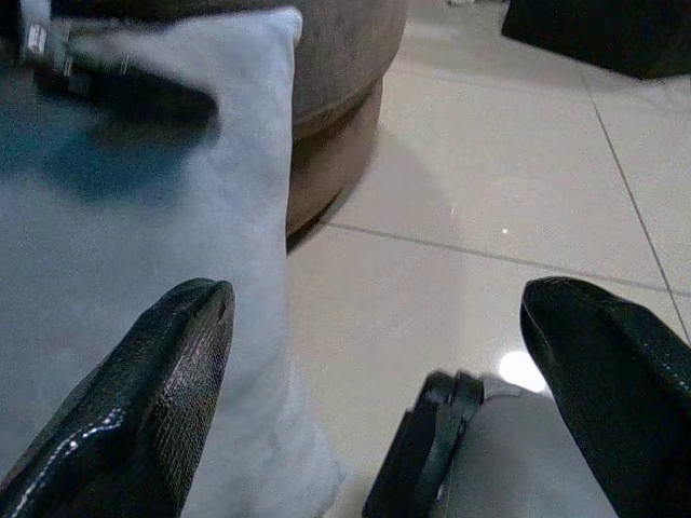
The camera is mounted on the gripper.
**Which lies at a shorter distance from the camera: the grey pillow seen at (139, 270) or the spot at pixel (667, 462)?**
spot at pixel (667, 462)

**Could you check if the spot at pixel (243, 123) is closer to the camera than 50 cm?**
yes

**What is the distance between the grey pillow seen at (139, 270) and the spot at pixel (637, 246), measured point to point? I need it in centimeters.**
70.7

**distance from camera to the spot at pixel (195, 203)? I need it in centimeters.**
21.0

